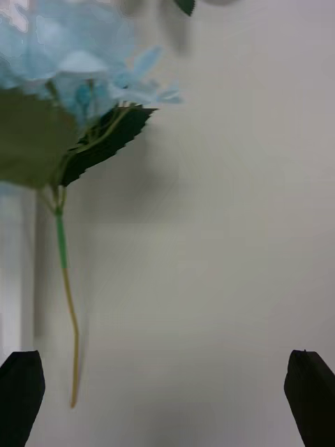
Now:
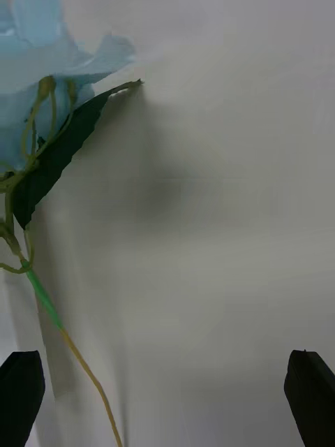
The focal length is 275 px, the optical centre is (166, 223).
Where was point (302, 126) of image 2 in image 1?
[237, 164]
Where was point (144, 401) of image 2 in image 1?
[99, 349]
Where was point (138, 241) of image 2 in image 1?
[119, 218]
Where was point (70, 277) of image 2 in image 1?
[56, 239]
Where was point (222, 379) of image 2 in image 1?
[163, 330]
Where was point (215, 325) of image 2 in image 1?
[164, 288]
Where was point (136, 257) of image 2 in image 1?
[115, 230]
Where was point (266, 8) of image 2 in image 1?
[227, 88]
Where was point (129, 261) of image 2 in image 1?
[109, 232]
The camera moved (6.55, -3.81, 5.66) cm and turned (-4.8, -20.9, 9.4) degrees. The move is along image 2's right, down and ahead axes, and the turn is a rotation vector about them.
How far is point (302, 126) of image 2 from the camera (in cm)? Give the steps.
Match in image 1: (237, 164)
Lens distortion: small
Corrected for the turn = (237, 164) rotated by (4.8, 20.9, -9.4) degrees = (348, 103)
Parallax in x = 348 - 302 = 46 px
Pixels from centre = 348 - 166 = 182 px
Depth = (focal length · move right - pixels from centre · move ahead) / parallax = (275 · 6.55 - 182 · 5.66) / 46 = (1801.25 - 1030.12) / 46 = 771.13 / 46 = 16.8 cm
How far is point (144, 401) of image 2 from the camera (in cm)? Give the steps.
Match in image 1: (99, 349)
Lens distortion: small
Corrected for the turn = (99, 349) rotated by (4.8, 20.9, -9.4) degrees = (220, 322)
Parallax in y = 322 - 401 = -79 px
Pixels from centre = 322 - 223 = 99 px
Depth = (focal length · move down - pixels from centre · move ahead) / parallax = (275 · (-3.81) - 99 · 5.66) / (-79) = (-1047.75 - 560.34) / (-79) = -1608.09 / (-79) = 20.4 cm
